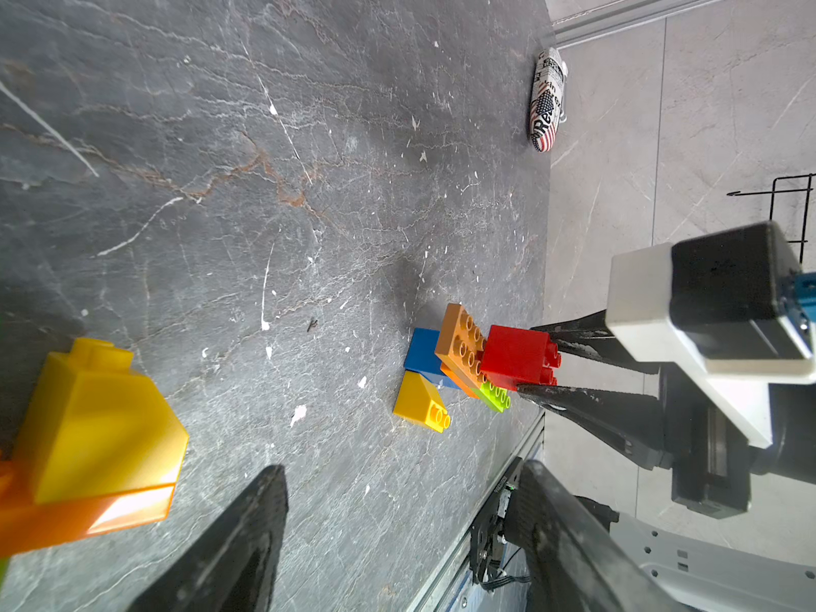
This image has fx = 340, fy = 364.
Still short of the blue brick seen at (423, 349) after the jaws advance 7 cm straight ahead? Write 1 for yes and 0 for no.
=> 1
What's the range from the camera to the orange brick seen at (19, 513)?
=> 7.5 cm.
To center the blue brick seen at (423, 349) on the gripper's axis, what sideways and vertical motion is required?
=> 1.7 cm to the right, then 6.7 cm down.
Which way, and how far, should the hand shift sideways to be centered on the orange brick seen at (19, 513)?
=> 8.4 cm to the left.
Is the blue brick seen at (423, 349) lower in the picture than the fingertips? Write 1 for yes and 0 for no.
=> 0.
